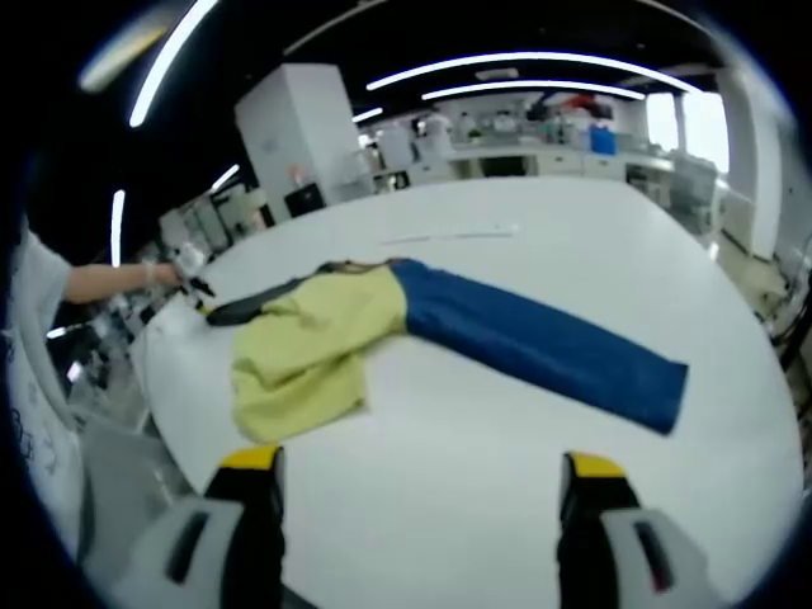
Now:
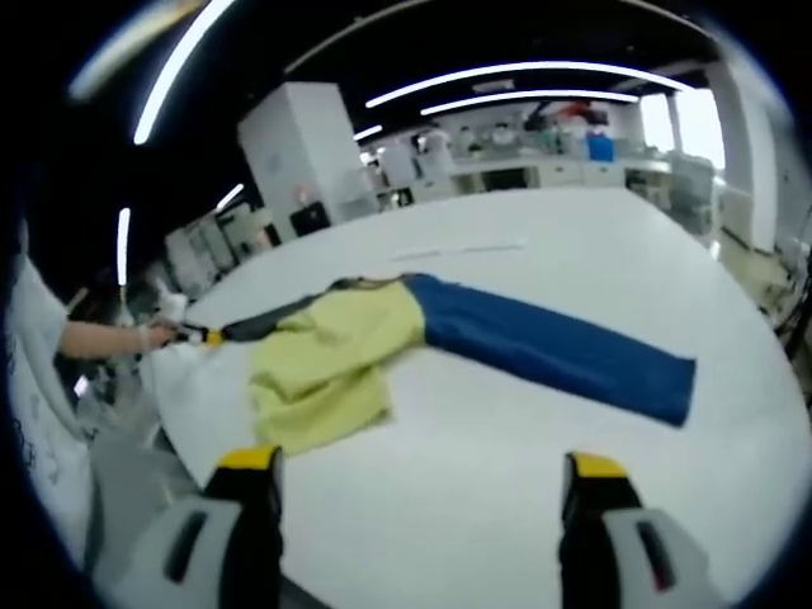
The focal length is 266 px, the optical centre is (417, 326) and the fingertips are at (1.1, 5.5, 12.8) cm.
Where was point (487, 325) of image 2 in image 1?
[470, 314]
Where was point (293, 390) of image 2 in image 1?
[273, 376]
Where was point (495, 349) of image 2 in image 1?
[476, 340]
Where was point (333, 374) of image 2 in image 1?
[312, 362]
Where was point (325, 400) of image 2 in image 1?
[303, 388]
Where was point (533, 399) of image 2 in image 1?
[514, 395]
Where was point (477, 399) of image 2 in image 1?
[454, 392]
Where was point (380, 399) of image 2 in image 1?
[356, 389]
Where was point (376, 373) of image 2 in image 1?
[354, 361]
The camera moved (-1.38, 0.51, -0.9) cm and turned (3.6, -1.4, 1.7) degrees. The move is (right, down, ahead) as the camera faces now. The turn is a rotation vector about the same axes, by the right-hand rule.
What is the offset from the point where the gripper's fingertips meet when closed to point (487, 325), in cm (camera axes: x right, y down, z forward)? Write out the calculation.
In image 1: (470, 314)
Lens distortion: small
With the camera's turn undone = (470, 314) rotated by (-3.6, 1.4, -1.7) degrees = (477, 329)
Disparity in x = 477 - 487 = -10 px
Pixels from centre = 477 - 417 = 60 px
Depth = (focal length × move right - pixels from centre × move ahead) / disparity = (266 × (-1.38) - 60 × (-0.9)) / (-10) = (-367.08 - (-54)) / (-10) = -313.08 / (-10) = 31.3 cm
Right of the camera ≈ 8.5 cm
Down from the camera ≈ -0.1 cm
Offset = (right, down, depth) - fingertips = (8.5, -0.1, 31.3) - (1.1, 5.5, 12.8) = (7.4, -5.6, 18.5) cm
Between the fingers? no
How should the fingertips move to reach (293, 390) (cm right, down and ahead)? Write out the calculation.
In image 1: (273, 376)
Lens distortion: too large to triangulate
Estimated depth ≈ 28.0 cm
Right of the camera ≈ -14.4 cm
Down from the camera ≈ 7.4 cm
Offset = (right, down, depth) - fingertips = (-14.4, 7.4, 28.0) - (1.1, 5.5, 12.8) = (-15.5, 1.9, 15.2) cm
Between the fingers? no
